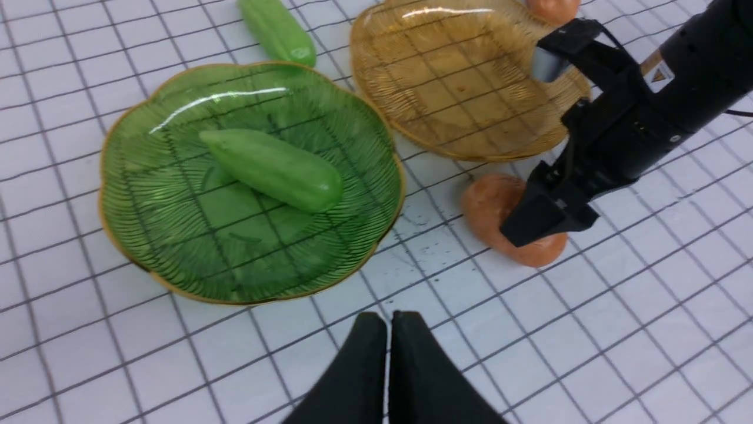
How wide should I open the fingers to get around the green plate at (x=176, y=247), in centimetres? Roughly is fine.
24 cm
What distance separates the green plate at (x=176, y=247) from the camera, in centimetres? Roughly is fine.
44 cm
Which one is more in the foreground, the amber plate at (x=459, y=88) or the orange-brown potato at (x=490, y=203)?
the orange-brown potato
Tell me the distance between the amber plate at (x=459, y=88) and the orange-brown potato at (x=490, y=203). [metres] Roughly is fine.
0.19 m
